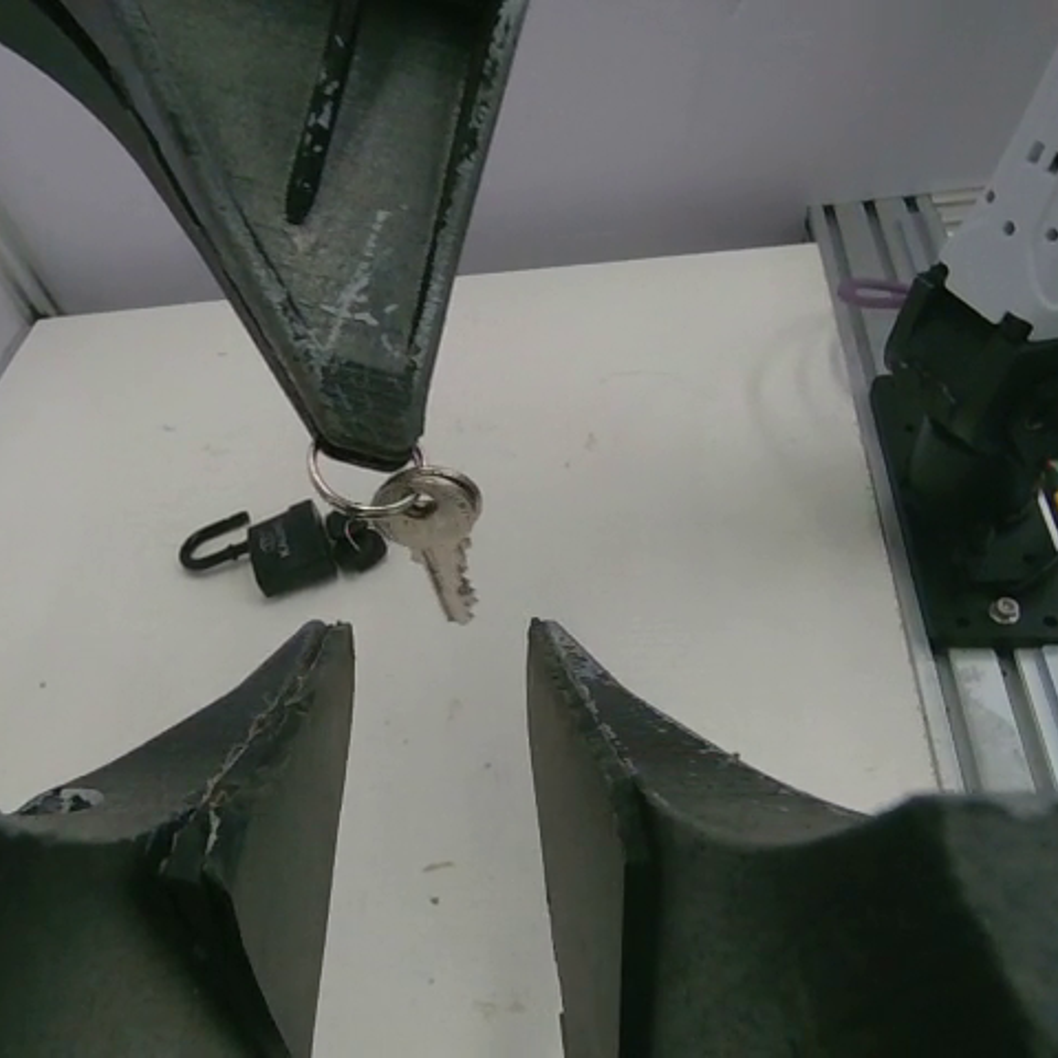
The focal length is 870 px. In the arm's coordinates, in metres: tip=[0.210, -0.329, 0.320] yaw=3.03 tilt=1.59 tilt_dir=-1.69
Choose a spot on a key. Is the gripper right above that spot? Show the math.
Key: pixel (437, 527)
Where the gripper would land: (435, 642)
Gap right in the image ~ 0.007 m
Gap up in the image ~ -0.003 m
Image right, in the arm's axes = (cos(yaw), sin(yaw)) = (cos(3.03), sin(3.03)) = (-0.994, 0.111)
Image up, in the arm's axes = (-sin(yaw), cos(yaw)) = (-0.111, -0.994)
Move = gap right * image right + gap up * image up = 0.007 * (-0.994, 0.111) + (-0.003) * (-0.111, -0.994) = (-0.007, 0.004) m
Target = tip + move = (0.210, -0.329) + (-0.007, 0.004) = (0.203, -0.325) m
Distance to move = sqrt((-0.007)**2 + 0.004**2) = 0.008 m
Lined up (within 0.02 m)? 0.008 < 0.02, so yes
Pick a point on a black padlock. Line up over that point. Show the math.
Black padlock: pixel (289, 545)
Where the gripper would land: (435, 642)
Gap right in the image ~ -0.157 m
Gap up in the image ~ 0.266 m
Image right, in the arm's axes = (cos(yaw), sin(yaw)) = (cos(3.03), sin(3.03)) = (-0.994, 0.111)
Image up, in the arm's axes = (-sin(yaw), cos(yaw)) = (-0.111, -0.994)
Move = gap right * image right + gap up * image up = -0.157 * (-0.994, 0.111) + 0.266 * (-0.111, -0.994) = (0.127, -0.282) m
Target = tip + move = (0.210, -0.329) + (0.127, -0.282) = (0.337, -0.611) m
Distance to move = sqrt(0.127**2 + (-0.282)**2) = 0.309 m
Already lined up (within 0.02 m)? 0.309 >= 0.02, so no
